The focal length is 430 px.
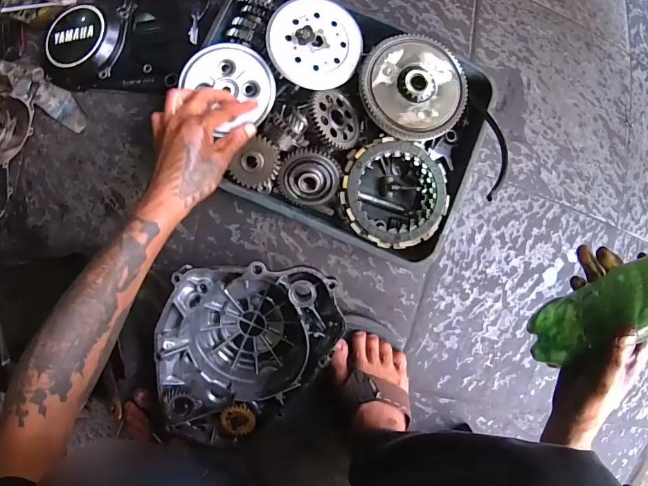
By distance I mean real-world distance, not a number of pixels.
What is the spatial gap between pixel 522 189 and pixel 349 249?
0.839 ft

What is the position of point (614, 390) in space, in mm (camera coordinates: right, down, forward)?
(225, 104, 254)

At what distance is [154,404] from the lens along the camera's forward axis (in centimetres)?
50.4

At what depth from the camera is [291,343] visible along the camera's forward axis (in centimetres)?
51.4

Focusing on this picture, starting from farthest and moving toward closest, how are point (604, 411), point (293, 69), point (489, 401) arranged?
point (489, 401) > point (293, 69) > point (604, 411)

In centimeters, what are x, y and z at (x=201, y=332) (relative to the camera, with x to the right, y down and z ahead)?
(-15.2, 11.1, 51.0)

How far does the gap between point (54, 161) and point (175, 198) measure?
29.7cm

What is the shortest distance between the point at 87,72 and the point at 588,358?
0.65 meters

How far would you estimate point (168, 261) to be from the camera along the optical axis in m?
0.52

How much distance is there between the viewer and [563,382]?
30.7cm

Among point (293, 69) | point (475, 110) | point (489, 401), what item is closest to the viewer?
point (293, 69)

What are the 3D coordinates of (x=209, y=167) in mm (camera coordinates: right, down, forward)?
(-102, -69, 373)

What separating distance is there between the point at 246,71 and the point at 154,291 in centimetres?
30.0

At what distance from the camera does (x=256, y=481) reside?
0.54m

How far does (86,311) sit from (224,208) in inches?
10.08

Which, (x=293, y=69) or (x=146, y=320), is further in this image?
(x=146, y=320)

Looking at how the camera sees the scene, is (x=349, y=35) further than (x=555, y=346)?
Yes

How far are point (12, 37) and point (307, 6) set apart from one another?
46.7cm

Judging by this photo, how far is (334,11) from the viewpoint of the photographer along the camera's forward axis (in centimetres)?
43.8

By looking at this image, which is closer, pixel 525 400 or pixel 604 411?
pixel 604 411

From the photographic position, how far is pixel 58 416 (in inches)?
10.29

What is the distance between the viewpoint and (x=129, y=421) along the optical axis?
19.58 inches

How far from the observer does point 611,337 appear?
25.0 cm
